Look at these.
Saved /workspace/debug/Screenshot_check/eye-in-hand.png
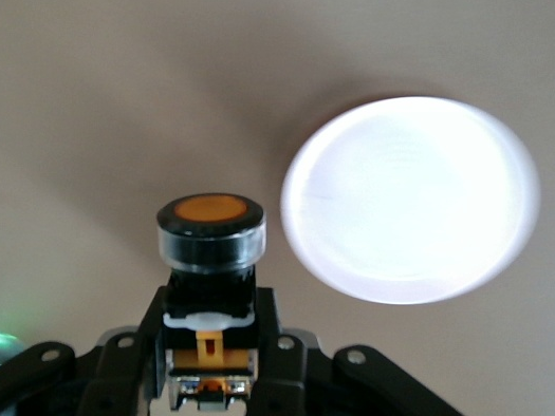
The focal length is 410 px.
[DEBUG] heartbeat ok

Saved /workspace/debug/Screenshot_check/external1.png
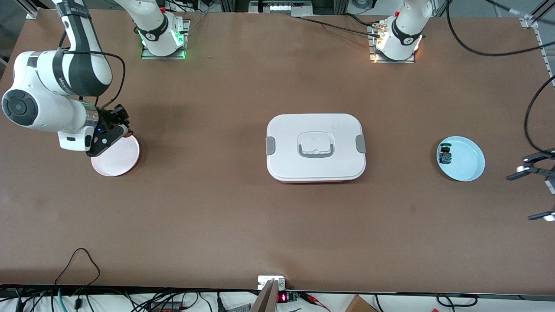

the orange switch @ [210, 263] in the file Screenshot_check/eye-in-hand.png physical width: 3.3 cm
